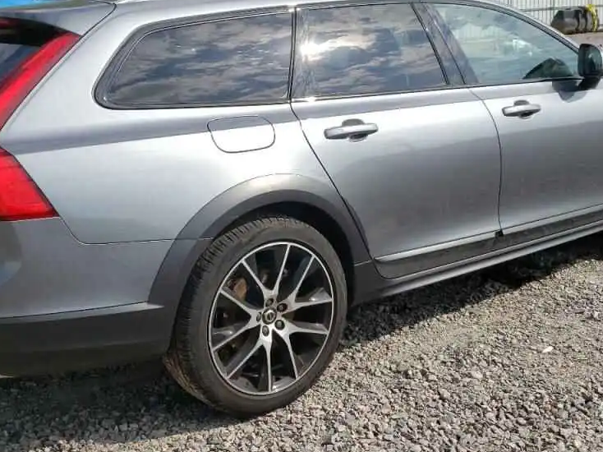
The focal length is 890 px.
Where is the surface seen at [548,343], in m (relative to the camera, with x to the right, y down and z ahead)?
(1.16, 0.55, 4.16)

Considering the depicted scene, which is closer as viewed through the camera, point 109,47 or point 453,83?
point 109,47

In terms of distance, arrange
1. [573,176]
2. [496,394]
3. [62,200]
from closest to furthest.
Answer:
[62,200] < [496,394] < [573,176]

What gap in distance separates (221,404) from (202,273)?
55 centimetres

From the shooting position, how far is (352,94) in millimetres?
3861

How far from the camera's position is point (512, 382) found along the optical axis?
3.78m

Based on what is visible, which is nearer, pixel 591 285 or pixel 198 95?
pixel 198 95

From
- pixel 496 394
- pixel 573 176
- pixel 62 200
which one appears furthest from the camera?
pixel 573 176

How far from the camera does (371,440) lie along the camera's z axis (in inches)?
133

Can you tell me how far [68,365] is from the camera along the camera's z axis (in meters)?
3.20

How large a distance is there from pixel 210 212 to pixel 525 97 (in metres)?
1.96

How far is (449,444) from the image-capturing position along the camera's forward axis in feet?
10.9

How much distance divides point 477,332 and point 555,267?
1173 mm

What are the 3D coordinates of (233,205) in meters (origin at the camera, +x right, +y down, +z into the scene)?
(-0.25, -0.07, 3.32)

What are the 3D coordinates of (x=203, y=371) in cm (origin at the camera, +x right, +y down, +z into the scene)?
(-37, 55, 336)

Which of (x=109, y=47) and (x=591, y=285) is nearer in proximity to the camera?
(x=109, y=47)

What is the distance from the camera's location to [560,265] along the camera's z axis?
5304 mm

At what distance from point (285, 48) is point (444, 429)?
5.54 feet

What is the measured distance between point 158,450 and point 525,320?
201 centimetres

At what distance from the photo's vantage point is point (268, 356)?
3.54 m

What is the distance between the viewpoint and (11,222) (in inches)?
117

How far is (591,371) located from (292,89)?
69.8 inches

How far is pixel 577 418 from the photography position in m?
3.45
